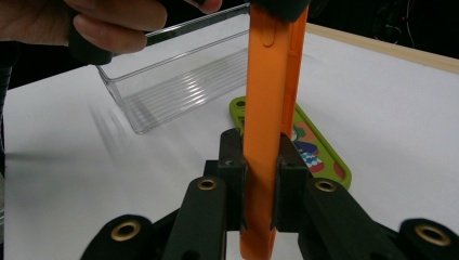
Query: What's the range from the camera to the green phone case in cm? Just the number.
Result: 21.0
